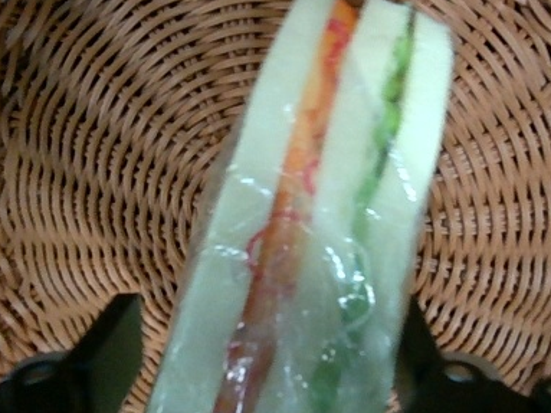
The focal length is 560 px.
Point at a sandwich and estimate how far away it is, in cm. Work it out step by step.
Pixel: (312, 259)
Edge pixels: (206, 221), (410, 278)
Apparent size = √((410 - 206)² + (278 - 221)²) = 212 px
Physical size ≈ 5.2 cm
Depth = focal length · physical size / apparent size = 560 · 5.2 / 212 = 13.7 cm
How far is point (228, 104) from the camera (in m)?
0.196
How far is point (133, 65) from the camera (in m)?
0.194
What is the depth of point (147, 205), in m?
0.208
